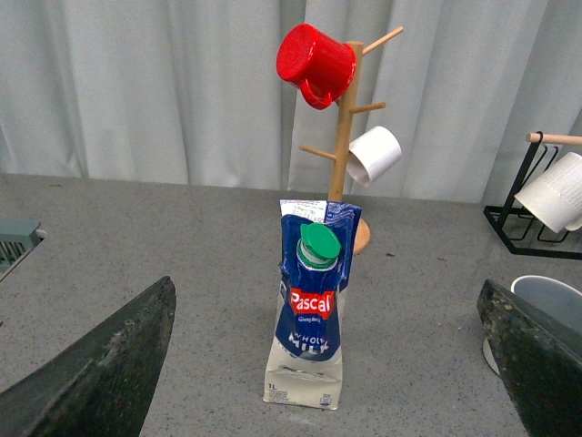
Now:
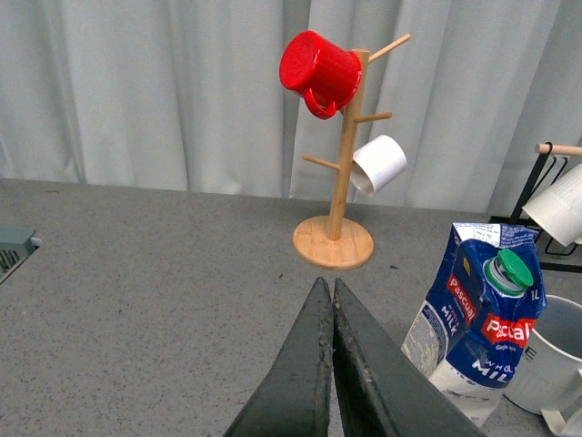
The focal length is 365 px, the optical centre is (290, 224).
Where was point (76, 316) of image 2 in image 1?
[82, 303]
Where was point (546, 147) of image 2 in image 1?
[537, 136]
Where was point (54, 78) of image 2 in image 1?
[56, 74]
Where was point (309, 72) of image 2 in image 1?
[305, 63]
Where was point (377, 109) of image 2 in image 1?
[373, 101]
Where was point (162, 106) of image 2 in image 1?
[162, 100]
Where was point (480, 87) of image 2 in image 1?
[473, 79]
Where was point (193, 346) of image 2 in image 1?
[195, 330]
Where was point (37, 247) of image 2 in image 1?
[42, 238]
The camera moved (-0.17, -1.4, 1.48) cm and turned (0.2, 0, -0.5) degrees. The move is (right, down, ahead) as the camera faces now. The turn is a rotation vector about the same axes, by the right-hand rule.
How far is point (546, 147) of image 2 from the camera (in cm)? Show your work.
Match in image 1: (537, 136)
Lens distortion: small
With the camera's turn undone = (537, 136) rotated by (-0.2, 0, 0.5) degrees = (538, 140)
Parallax in x = 538 − 546 = -8 px, too small to triangulate
Estimated depth ≈ 51.9 cm
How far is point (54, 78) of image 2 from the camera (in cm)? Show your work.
Match in image 1: (56, 74)
Lens distortion: small
With the camera's turn undone = (56, 74) rotated by (-0.2, 0, 0.5) degrees = (58, 73)
Parallax in y = 73 − 78 = -5 px, too small to triangulate
Estimated depth ≈ 61.9 cm
